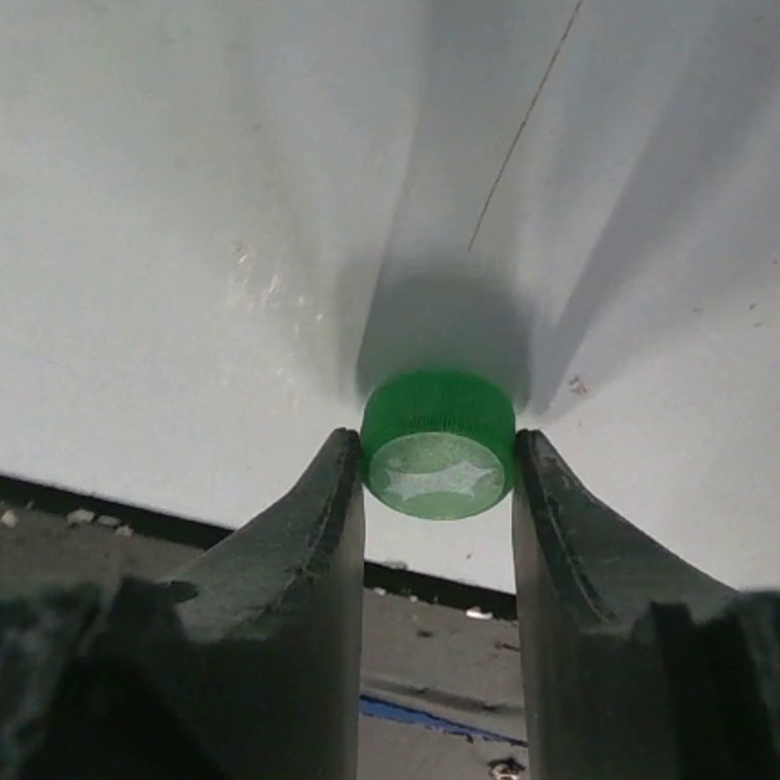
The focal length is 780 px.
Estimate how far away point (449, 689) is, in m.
0.222
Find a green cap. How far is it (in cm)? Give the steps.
Position in the image: (436, 431)
Edge pixels: (362, 444), (512, 444)
Apparent span = 512 − 362 = 150 px
True span ≈ 2.6 cm
Distance from the camera = focal length × true span ÷ apparent span = 780 × 2.6 ÷ 150 = 13.5 cm
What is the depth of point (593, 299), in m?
0.133
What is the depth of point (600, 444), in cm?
15.6
